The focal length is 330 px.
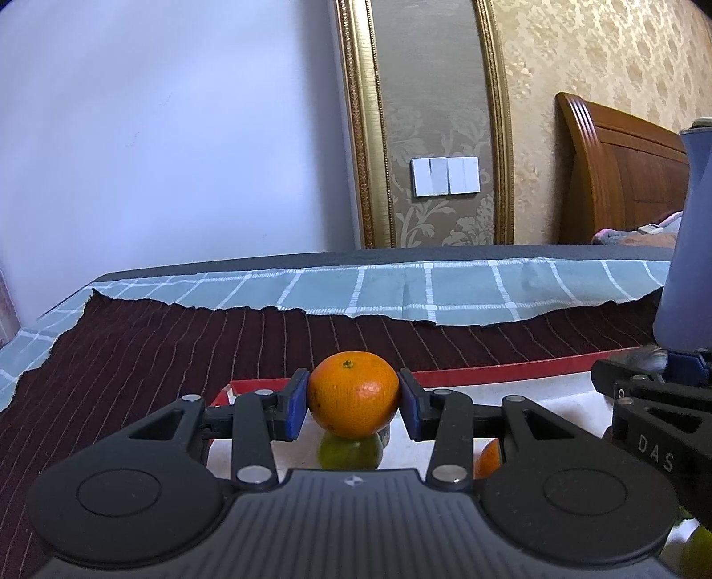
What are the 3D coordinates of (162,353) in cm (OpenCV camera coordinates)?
(-20.4, 6.2, 31.3)

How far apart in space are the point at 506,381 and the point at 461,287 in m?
0.203

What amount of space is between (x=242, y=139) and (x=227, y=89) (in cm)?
14.0

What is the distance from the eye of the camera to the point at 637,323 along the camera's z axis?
0.854 ft

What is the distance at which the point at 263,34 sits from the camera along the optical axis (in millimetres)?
610

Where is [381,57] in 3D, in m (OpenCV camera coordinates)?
(0.065, -0.535, 0.608)

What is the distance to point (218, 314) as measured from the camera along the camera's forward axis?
38.3cm

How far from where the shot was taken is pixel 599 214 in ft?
2.415

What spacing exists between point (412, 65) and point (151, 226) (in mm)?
767

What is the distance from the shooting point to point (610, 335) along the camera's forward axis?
0.255 metres

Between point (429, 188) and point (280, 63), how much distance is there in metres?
0.478

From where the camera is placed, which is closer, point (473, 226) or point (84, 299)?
point (84, 299)

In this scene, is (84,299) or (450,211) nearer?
(84,299)

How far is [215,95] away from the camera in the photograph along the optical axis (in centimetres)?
66.0

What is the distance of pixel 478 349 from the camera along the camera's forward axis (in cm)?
27.4

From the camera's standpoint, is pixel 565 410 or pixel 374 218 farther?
pixel 374 218

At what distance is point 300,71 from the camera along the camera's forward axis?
666 mm

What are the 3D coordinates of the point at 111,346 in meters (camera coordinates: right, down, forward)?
(-0.300, 0.062, 0.333)

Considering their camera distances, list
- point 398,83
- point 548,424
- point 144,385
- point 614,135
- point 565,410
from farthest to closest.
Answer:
point 614,135
point 398,83
point 144,385
point 565,410
point 548,424

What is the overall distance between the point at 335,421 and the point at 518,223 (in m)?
0.921

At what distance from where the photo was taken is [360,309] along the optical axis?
0.372m

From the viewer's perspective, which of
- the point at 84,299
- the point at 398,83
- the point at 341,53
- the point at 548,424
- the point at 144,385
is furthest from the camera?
the point at 398,83

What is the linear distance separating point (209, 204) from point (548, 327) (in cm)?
77.7
